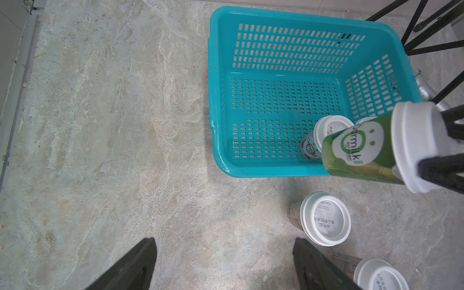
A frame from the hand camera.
**If this image were spun half a turn, would the gripper appear right of the green yogurt cup near column 364, row 150?**
yes

**Suppose you trimmed away the right half of the picture. Would most of the green yogurt cup near column 364, row 150 remain?**
no

